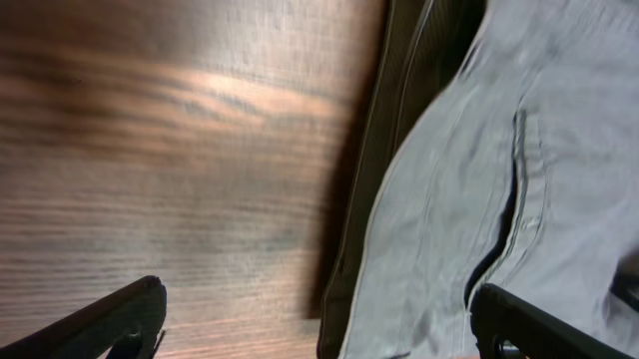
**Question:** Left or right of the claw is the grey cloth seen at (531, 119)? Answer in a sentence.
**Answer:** From the hand's current position, the grey cloth seen at (531, 119) is to the right.

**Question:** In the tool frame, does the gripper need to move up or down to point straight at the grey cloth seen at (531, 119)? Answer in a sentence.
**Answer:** For pointing at the grey cloth seen at (531, 119), the required vertical shift in the gripper's own frame is up.

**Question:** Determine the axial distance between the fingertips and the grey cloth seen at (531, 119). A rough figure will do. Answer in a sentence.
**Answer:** Projected onto the approach axis, the distance from the fingertips to the grey cloth seen at (531, 119) comes to 0.12 m.

